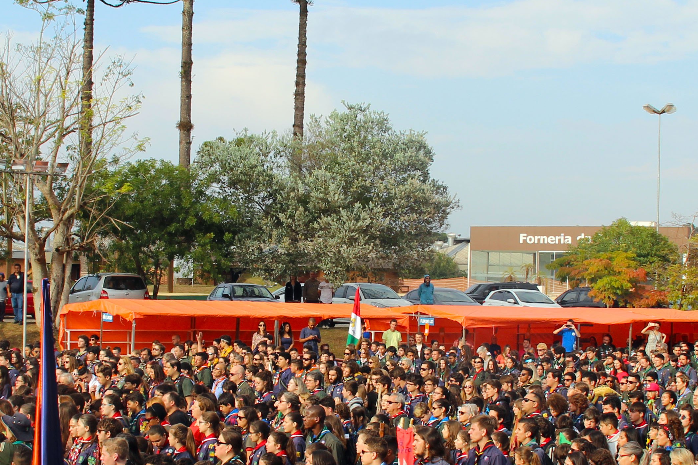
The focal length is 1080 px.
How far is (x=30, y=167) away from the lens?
26.1 m

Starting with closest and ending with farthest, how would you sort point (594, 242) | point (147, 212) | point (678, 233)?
point (147, 212) < point (594, 242) < point (678, 233)

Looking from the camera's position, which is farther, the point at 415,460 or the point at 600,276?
the point at 600,276

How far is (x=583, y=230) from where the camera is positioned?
71.3 metres

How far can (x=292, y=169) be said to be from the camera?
138 feet

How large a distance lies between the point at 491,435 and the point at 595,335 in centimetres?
1590

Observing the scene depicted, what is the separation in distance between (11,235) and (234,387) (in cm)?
1738

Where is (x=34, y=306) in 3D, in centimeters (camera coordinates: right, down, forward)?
(-954, 227, 3262)

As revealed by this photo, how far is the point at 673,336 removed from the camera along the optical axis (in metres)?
25.0

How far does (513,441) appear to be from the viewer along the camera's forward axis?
9.15 m

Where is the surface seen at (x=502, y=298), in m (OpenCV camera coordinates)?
(4.30, 1.86, 30.29)

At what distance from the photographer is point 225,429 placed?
28.3 ft

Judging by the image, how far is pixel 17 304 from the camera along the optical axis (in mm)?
30245

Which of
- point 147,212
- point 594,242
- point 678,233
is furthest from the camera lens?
point 678,233

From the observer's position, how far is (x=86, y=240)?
31.5m

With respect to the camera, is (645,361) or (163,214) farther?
(163,214)

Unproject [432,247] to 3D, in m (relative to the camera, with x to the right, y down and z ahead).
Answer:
(3.31, 0.63, 42.86)

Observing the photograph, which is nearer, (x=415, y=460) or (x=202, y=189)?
(x=415, y=460)

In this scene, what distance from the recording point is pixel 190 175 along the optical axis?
126 ft

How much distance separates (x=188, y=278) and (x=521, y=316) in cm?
2194

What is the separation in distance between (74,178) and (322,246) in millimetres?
12012

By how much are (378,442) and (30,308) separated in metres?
26.7

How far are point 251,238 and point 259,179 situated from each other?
239 cm
